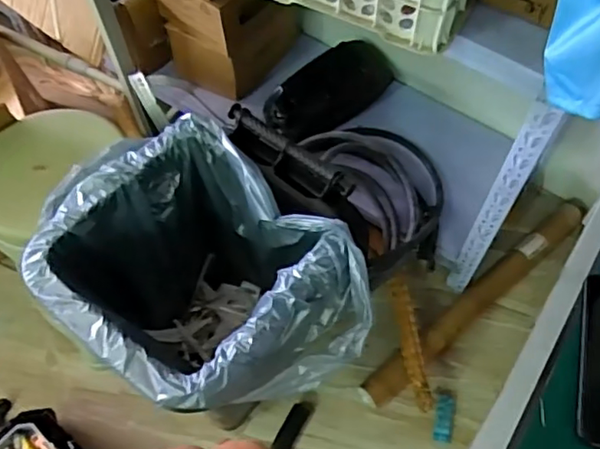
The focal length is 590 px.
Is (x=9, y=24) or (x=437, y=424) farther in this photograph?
(x=9, y=24)

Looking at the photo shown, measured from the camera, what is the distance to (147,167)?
3.313 feet

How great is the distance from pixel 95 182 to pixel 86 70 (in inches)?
25.75

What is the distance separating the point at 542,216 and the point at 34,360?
4.364 ft

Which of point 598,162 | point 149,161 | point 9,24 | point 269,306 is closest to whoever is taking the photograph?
point 269,306

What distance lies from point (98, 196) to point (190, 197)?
186 millimetres

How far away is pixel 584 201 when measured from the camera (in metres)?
1.520

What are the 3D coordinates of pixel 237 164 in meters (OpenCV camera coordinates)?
(-0.103, -0.100, 0.994)

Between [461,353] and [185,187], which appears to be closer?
[185,187]

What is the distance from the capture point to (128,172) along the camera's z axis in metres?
0.991

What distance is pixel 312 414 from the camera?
4.257 feet

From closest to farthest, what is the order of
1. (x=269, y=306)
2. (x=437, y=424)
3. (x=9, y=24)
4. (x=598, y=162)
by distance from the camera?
1. (x=269, y=306)
2. (x=437, y=424)
3. (x=598, y=162)
4. (x=9, y=24)

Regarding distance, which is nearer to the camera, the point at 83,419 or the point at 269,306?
the point at 269,306

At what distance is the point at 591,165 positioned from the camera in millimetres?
1452

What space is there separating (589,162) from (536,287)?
360 millimetres

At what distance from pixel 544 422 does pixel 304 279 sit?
45.0cm

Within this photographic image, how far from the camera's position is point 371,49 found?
149.6 centimetres

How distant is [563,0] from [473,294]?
85.1 cm

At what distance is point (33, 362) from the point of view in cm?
136.7

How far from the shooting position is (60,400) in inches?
53.32

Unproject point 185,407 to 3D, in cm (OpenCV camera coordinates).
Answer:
(-15.3, 24.6, 80.0)

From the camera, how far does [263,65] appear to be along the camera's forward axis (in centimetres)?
163.7

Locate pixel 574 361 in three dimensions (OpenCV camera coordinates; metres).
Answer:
(0.248, 0.124, 0.515)
